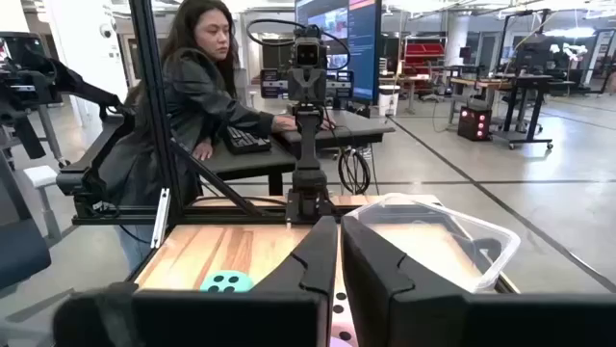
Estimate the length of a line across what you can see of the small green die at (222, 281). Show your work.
True span ≈ 7.9 cm
Opposite edges: (203, 281), (251, 281)
Apparent span = 251 - 203 = 48 px
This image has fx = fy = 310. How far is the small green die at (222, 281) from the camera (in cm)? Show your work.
Depth = focal length × true span / apparent span = 310 × 7.9 / 48 = 51.0 cm
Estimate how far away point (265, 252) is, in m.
0.727
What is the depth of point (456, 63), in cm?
555.2
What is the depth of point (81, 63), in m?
3.647
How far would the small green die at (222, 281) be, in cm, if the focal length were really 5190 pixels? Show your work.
Depth = focal length × true span / apparent span = 5190 × 7.9 / 48 = 854.2 cm
